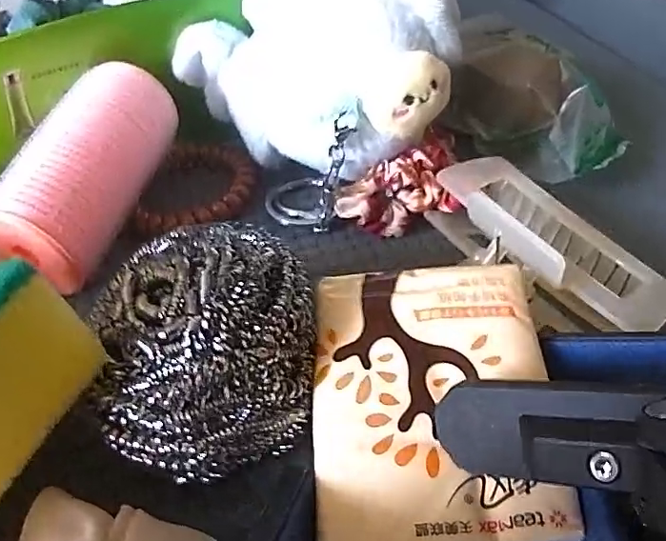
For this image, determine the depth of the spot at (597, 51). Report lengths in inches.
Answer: 15.6 in.
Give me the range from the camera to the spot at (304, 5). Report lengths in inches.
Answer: 7.2 in.
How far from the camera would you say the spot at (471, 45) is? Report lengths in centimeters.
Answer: 21.9 cm.
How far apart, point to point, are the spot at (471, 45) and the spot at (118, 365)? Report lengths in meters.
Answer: 0.178 m.
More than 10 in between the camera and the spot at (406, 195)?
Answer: No.
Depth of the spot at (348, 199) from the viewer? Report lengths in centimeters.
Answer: 19.1 cm.
